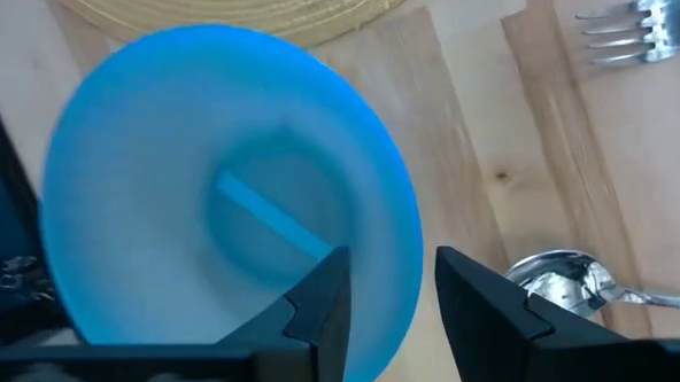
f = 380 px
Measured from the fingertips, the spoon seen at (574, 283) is 12.0 centimeters away.
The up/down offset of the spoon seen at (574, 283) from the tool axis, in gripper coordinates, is 4.6 centimeters down.
